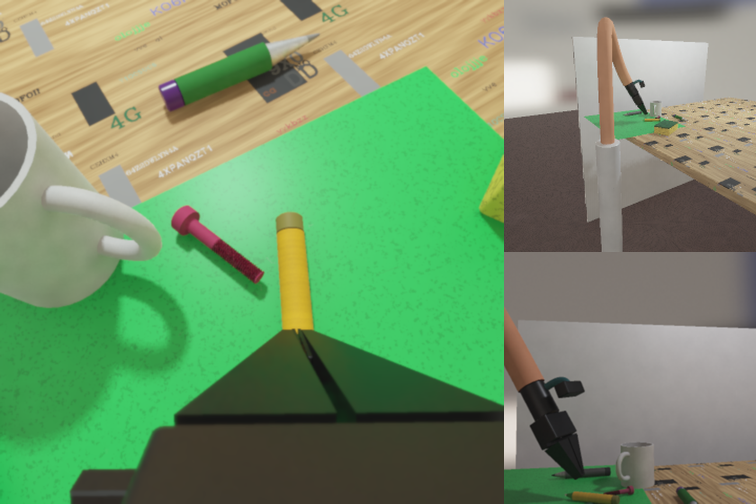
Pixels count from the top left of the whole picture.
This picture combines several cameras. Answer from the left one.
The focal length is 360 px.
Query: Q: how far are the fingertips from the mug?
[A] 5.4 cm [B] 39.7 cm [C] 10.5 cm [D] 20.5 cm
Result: C
